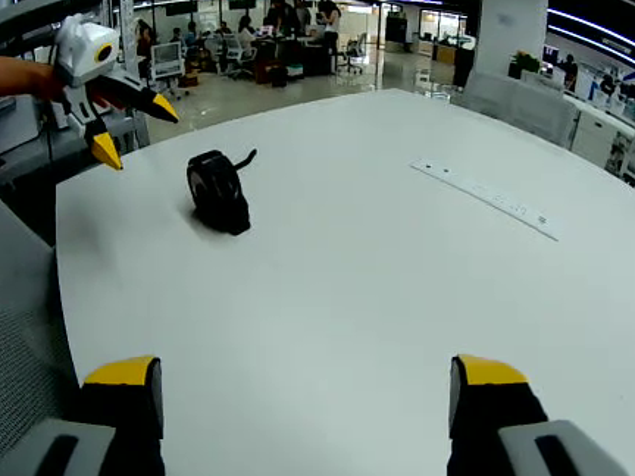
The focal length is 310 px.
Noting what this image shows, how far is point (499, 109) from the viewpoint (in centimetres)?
90.6

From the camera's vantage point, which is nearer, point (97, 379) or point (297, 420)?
point (97, 379)

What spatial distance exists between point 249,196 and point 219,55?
5.431 meters

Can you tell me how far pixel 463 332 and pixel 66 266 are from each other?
470 mm

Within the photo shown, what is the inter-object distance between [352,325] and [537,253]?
28.9 cm

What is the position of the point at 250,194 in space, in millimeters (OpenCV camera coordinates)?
(-98, -63, 447)

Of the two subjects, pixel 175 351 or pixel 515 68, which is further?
pixel 515 68

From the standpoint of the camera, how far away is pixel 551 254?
351mm

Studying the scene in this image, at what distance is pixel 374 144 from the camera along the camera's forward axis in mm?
615

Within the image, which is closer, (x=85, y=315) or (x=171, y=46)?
(x=85, y=315)

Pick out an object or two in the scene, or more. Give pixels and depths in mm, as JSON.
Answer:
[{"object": "tape measure", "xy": [218, 190], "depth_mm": 348}]

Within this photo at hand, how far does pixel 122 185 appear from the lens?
0.468 meters

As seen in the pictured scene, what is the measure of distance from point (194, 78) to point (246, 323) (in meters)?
4.901

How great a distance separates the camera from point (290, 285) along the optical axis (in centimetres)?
31.4

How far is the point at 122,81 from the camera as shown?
0.304 metres

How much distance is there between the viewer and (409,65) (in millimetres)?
4822

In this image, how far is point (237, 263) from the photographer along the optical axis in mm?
336

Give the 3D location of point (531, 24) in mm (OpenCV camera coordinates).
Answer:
(3398, -3217, 3096)
